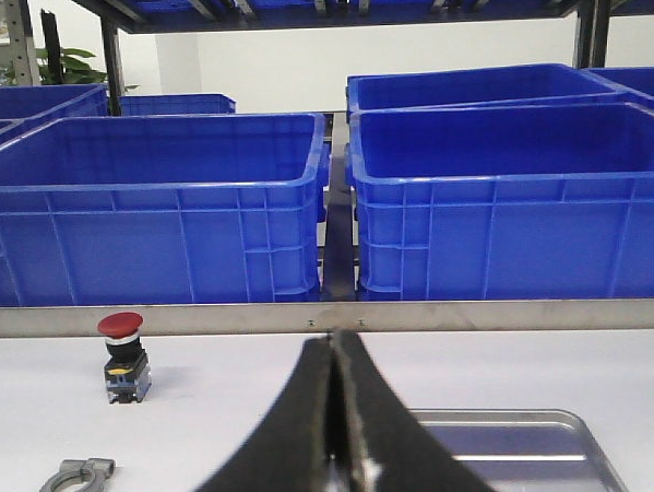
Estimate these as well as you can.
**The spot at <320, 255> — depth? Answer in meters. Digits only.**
0.706

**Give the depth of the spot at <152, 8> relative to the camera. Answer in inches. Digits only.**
87.1

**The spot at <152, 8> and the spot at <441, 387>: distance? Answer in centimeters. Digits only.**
220.4

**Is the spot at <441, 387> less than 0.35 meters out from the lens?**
Nope.

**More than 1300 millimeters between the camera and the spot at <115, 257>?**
Nope.

